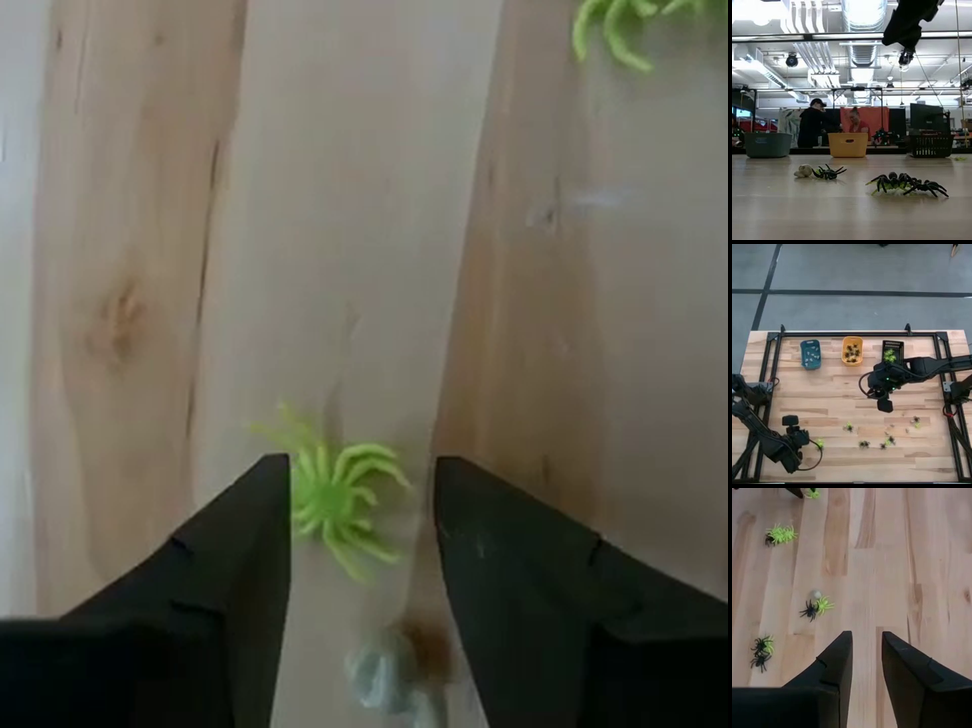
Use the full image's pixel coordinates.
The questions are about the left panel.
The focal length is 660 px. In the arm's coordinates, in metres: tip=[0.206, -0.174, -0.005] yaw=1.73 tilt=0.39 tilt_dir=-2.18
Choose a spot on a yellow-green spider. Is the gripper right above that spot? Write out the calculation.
Yellow-green spider: pixel (347, 502)
Going straight down, the gripper lands at: (371, 476)
Gap right in the picture ≈ -0.004 m
Gap up in the picture ≈ -0.004 m
Picture right, in the arm's axes = (cos(yaw), sin(yaw)) = (cos(1.73), sin(1.73)) = (-0.159, 0.987)
Picture up, in the arm's axes = (-sin(yaw), cos(yaw)) = (-0.987, -0.159)
Move = gap right · picture right + gap up · picture up = -0.004 · (-0.159, 0.987) + (-0.004) · (-0.987, -0.159) = (0.005, -0.003) m
Target = tip + move = (0.206, -0.174) + (0.005, -0.003) = (0.211, -0.177) m
Distance to move = √(0.005² + (-0.003)²) = 0.006 m
Lined up (within 0.02 m)? 0.006 < 0.02, so yes
